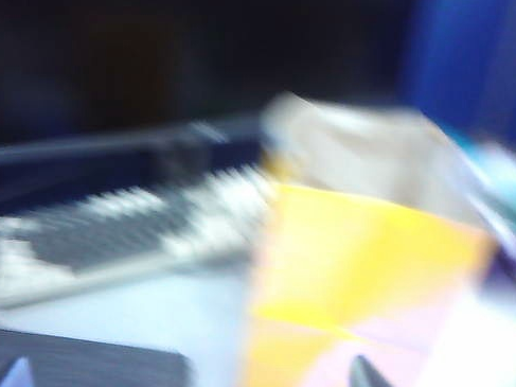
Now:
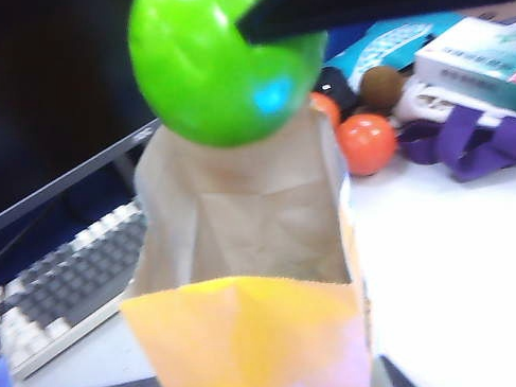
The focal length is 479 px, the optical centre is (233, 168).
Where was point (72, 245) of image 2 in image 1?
[99, 210]
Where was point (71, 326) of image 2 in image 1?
[76, 277]
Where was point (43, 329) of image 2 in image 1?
[48, 269]
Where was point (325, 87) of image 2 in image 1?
hidden
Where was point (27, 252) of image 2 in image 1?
[51, 200]
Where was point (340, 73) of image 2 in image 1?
hidden
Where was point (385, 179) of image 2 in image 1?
hidden
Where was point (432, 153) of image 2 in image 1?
hidden
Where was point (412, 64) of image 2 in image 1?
hidden
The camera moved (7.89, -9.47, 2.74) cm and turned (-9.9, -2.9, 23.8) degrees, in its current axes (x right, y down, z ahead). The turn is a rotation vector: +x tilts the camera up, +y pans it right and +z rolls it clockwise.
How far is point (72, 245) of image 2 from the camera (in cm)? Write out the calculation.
Same point in image 1: (99, 210)
Lens distortion: small
Without the rotation = (99, 210) rotated by (9.9, 2.9, -23.8) degrees = (136, 174)
Shift in y = 174 - 245 = -71 px
Pixels from centre = 174 - 168 = 6 px
Depth = (focal length * move down - pixels from centre * move ahead) / shift = (479 * (-9.47) - 6 * 2.74) / (-71) = (-4536.13 - 16.44) / (-71) = -4552.57 / (-71) = 64.1 cm
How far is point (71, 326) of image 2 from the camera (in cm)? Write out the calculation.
Same point in image 1: (76, 277)
Lens distortion: small
Without the rotation = (76, 277) rotated by (9.9, 2.9, -23.8) degrees = (144, 240)
Shift in y = 240 - 326 = -86 px
Pixels from centre = 240 - 168 = 72 px
Depth = (focal length * move down - pixels from centre * move ahead) / shift = (479 * (-9.47) - 72 * 2.74) / (-86) = (-4536.13 - 197.28) / (-86) = -4733.41 / (-86) = 55.0 cm
